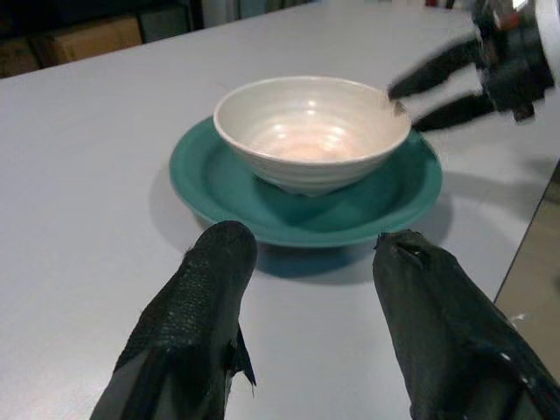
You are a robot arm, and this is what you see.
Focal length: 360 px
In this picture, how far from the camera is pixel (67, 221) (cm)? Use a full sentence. Along the camera's viewing axis, pixel (67, 221) is 28.2 centimetres out.
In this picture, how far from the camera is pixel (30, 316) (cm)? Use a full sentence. Along the camera's viewing axis, pixel (30, 316) is 21.8 centimetres out.
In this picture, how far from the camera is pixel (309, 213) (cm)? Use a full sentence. Along the camera's viewing axis, pixel (309, 213) is 27.5 centimetres out.
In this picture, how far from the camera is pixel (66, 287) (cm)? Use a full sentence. Along the camera's viewing axis, pixel (66, 287) is 23.5 centimetres out.
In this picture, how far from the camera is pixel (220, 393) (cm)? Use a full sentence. Along the camera's viewing axis, pixel (220, 393) is 7.0 centimetres out.
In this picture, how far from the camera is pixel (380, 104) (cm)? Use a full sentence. Along the camera's viewing axis, pixel (380, 104) is 29.3 centimetres out.
